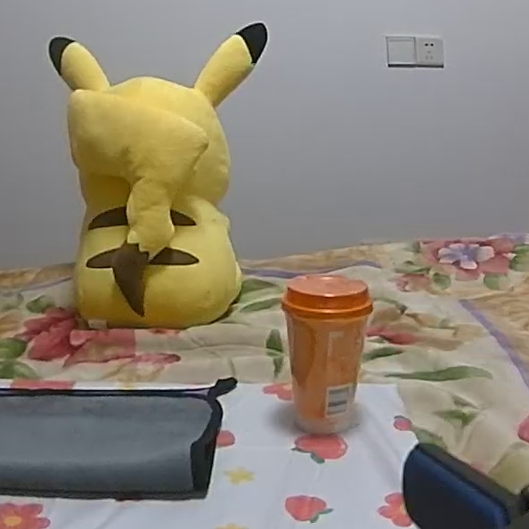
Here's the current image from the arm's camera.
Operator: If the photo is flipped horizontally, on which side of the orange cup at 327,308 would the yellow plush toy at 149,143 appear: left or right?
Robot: right
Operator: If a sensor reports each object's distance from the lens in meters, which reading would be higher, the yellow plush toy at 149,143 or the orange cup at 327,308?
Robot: the yellow plush toy
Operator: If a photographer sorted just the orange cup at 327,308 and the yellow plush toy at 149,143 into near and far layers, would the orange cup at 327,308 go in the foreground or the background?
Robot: the foreground
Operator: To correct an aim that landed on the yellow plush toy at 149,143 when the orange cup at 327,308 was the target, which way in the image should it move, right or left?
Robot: right
